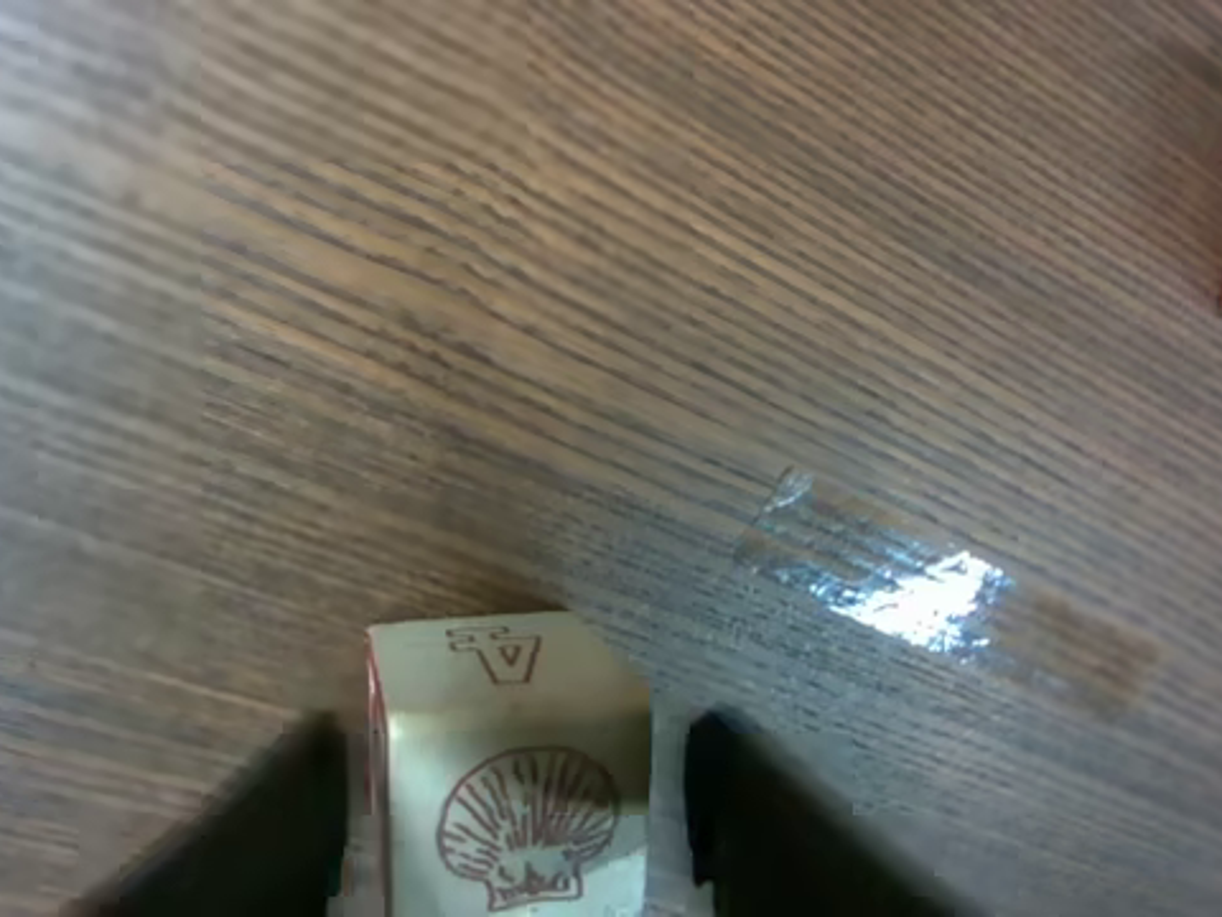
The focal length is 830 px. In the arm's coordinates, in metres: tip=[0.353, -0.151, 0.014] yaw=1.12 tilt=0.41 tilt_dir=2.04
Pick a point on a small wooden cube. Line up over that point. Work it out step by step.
Small wooden cube: pixel (505, 813)
Going straight down, the gripper lands at: (522, 753)
Gap right in the image ≈ -0.004 m
Gap up in the image ≈ -0.004 m
Image right, in the arm's axes = (cos(yaw), sin(yaw)) = (cos(1.12), sin(1.12)) = (0.436, 0.900)
Image up, in the arm's axes = (-sin(yaw), cos(yaw)) = (-0.900, 0.436)
Move = gap right × image right + gap up × image up = -0.004 × (0.436, 0.900) + (-0.004) × (-0.900, 0.436) = (0.002, -0.005) m
Goal = tip + move = (0.353, -0.151) + (0.002, -0.005) = (0.355, -0.156) m
Length of the move = √(0.002² + (-0.005)²) = 0.005 m
Lined up before the move (within 0.02 m)? 0.005 < 0.02, so yes
